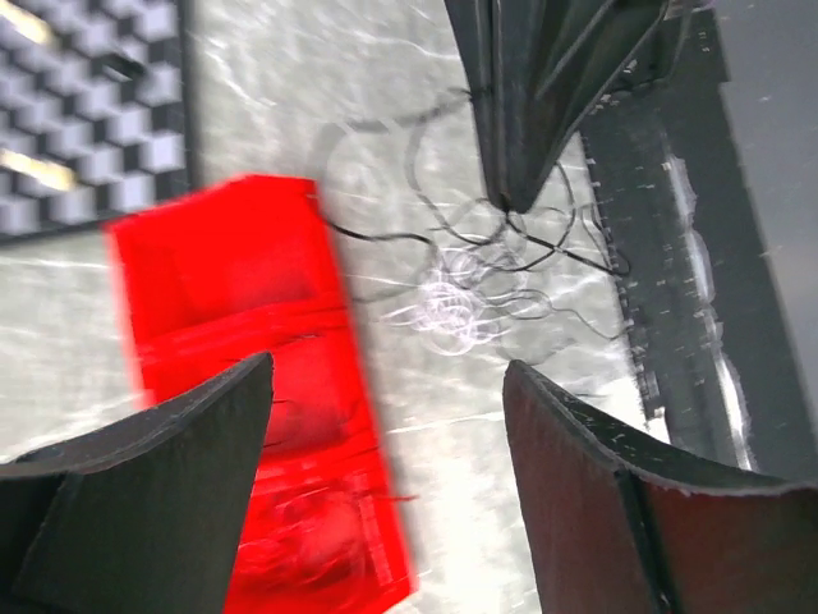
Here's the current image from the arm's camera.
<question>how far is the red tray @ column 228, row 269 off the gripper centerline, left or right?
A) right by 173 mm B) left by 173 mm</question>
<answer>B) left by 173 mm</answer>
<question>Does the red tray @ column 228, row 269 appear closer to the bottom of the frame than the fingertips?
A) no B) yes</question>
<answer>A) no</answer>
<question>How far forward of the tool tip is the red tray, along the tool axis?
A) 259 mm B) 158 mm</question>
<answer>A) 259 mm</answer>
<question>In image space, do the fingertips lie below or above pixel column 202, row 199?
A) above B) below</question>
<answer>B) below</answer>
